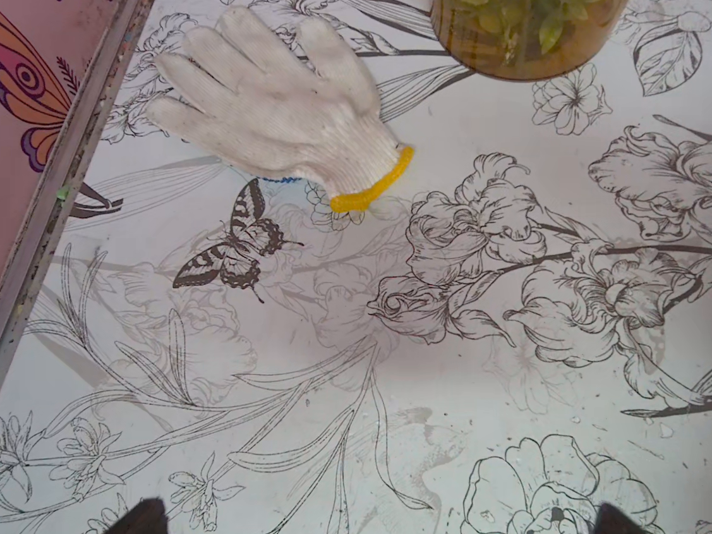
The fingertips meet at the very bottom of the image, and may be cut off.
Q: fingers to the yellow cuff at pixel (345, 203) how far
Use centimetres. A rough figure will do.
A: 21 centimetres
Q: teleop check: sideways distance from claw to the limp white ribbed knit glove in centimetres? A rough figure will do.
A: 7 centimetres to the left
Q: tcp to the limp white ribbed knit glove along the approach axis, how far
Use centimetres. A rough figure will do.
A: 27 centimetres
